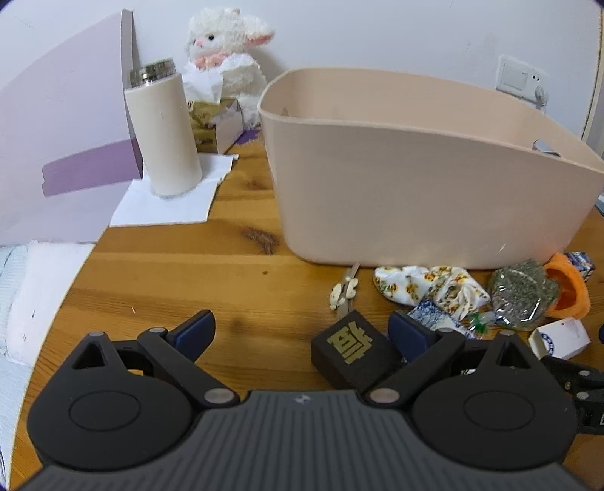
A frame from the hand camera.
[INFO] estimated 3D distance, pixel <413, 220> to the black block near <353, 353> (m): 0.087
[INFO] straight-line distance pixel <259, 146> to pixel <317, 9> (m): 0.309
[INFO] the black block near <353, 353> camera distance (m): 0.134
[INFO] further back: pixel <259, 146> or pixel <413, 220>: pixel <259, 146>
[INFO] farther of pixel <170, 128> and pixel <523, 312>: pixel <170, 128>
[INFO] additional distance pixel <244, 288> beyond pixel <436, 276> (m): 0.050
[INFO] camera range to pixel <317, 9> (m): 0.385
